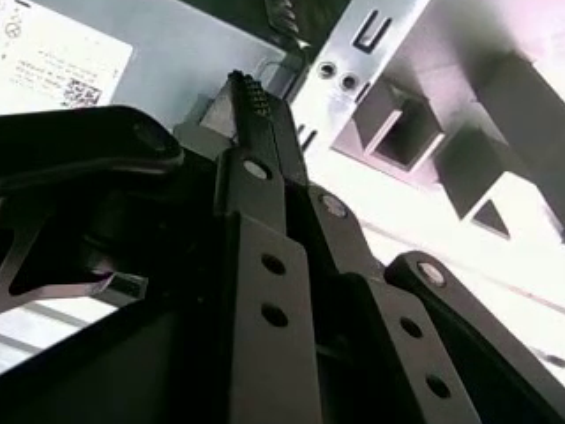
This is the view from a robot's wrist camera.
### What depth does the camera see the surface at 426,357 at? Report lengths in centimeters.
9.4

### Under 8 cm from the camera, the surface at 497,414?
no

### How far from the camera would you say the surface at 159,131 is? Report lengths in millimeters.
121

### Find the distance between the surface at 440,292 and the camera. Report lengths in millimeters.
121

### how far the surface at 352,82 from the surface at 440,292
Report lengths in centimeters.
8.6

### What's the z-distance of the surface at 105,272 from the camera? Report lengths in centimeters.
11.1

